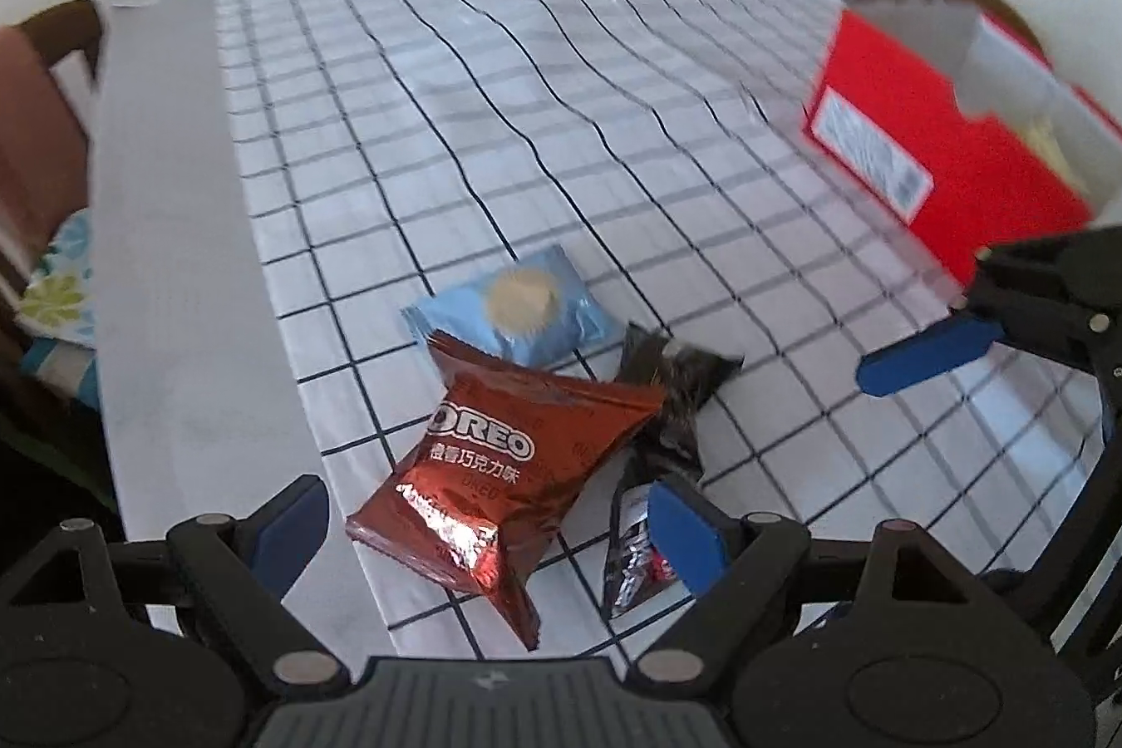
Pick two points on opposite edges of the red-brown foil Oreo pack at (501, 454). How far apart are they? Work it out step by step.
Real span ~ 8.1 cm
Opposite edges: (436, 581), (545, 372)
Span in pixels = sqrt((545 - 436)**2 + (581 - 372)**2) = 236 px
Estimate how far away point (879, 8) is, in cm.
34.1
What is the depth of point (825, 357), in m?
0.288
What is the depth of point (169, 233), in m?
0.327
